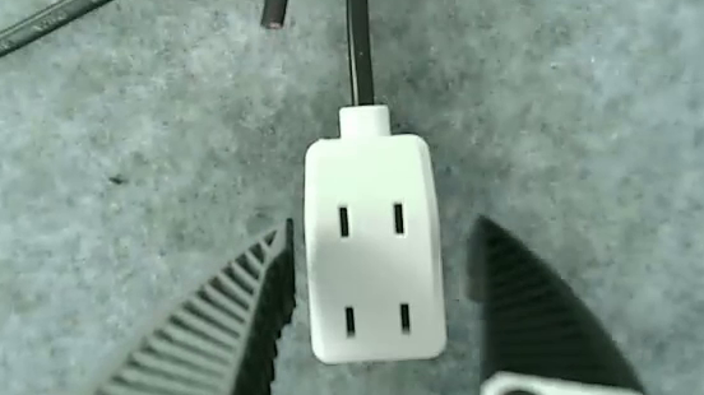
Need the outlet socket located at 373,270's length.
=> Approximately 5.7 cm.
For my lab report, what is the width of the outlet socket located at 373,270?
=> Approximately 3.0 cm.
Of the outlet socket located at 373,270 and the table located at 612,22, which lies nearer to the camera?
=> The outlet socket.
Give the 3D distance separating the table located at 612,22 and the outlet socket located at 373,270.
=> Approximately 9.1 cm.
